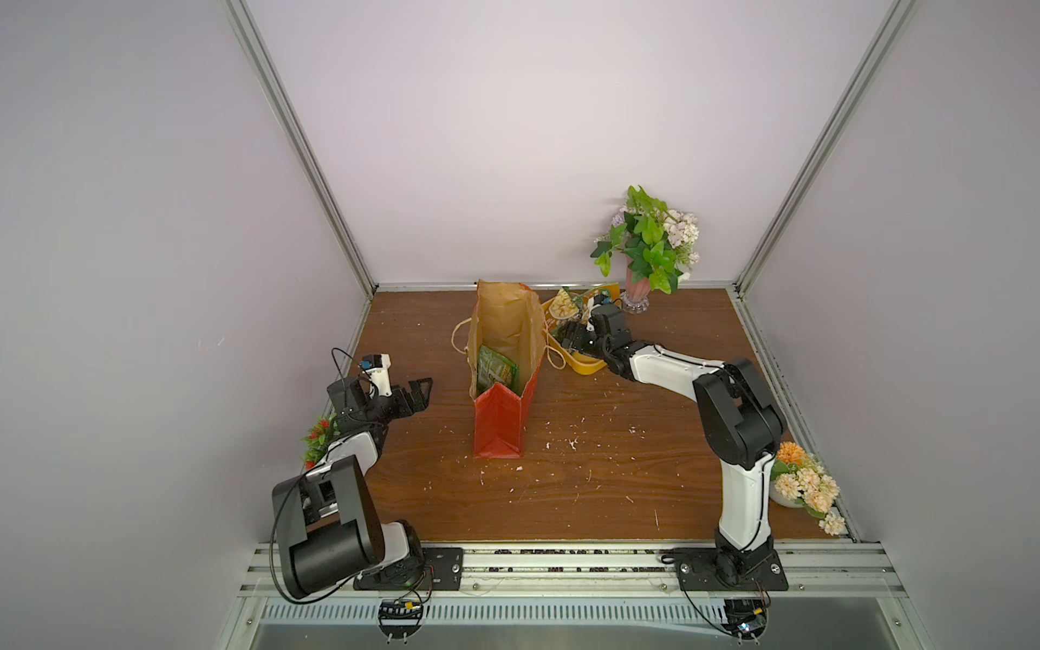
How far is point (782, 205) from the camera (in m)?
1.029
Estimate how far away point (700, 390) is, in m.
0.547
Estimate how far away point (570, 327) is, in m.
0.912
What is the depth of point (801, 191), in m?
0.977
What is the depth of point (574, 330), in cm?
91.8
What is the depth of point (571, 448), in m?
0.905
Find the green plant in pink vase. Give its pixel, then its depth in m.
(656, 240), 0.903 m
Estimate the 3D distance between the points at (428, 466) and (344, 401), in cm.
28.1
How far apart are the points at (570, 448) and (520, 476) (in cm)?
13.0
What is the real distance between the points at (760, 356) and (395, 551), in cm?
100.6
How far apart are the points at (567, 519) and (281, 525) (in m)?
0.544
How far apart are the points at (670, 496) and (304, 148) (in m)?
1.129
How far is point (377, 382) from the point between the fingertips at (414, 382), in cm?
11.2
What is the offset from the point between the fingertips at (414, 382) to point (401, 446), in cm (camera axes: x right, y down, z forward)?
-3.4, 15.2, 1.3
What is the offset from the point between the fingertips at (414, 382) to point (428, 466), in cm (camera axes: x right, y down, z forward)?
4.1, 18.3, -3.1
